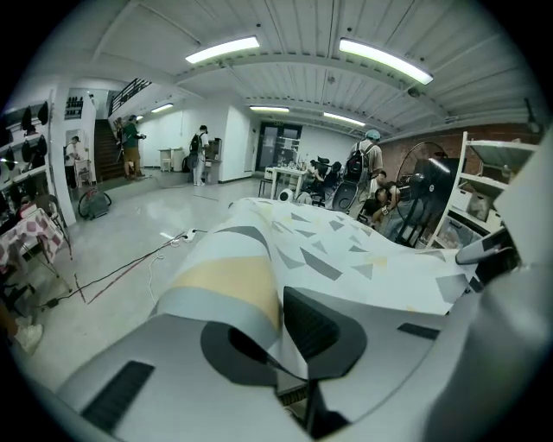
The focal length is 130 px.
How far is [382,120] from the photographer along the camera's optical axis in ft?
9.096

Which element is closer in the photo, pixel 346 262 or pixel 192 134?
pixel 346 262

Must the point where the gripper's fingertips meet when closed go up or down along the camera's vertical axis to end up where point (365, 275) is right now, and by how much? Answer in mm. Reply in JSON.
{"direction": "down", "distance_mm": 85}

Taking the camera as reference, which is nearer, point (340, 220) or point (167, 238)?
point (340, 220)

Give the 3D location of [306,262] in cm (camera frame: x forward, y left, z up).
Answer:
(31.3, -6.7, -9.8)

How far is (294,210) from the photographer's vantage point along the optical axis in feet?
2.058

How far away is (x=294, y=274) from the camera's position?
273 mm

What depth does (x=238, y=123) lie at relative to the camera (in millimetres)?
3707

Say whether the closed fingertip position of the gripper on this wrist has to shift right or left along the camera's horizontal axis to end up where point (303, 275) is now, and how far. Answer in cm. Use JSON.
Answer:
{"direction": "right", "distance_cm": 4.6}

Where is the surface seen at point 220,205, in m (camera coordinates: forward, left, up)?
(2.404, 1.136, 0.342)

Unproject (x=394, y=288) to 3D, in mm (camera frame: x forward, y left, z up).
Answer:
(253, -299, -170)

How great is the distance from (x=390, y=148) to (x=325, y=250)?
17.503 feet

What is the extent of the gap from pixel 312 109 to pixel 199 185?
4190 millimetres

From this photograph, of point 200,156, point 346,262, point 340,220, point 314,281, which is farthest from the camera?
point 200,156

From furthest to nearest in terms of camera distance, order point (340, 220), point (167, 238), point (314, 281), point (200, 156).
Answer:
point (200, 156)
point (167, 238)
point (340, 220)
point (314, 281)

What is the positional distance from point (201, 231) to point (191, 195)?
5.632 ft

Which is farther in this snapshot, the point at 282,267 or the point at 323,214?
the point at 323,214

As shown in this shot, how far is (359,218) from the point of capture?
3.065m

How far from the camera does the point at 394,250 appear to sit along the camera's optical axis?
426 millimetres

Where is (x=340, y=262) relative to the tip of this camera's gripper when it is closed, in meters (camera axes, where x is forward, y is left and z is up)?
(0.227, -0.160, -0.054)

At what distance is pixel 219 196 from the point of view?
288.1 cm

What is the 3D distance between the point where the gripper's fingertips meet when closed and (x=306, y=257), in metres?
0.232

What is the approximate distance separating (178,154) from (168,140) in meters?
0.853

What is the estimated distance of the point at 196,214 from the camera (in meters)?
1.916

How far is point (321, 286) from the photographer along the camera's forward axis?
254 mm

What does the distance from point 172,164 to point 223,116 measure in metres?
2.455

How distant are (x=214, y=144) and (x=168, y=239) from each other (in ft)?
11.243
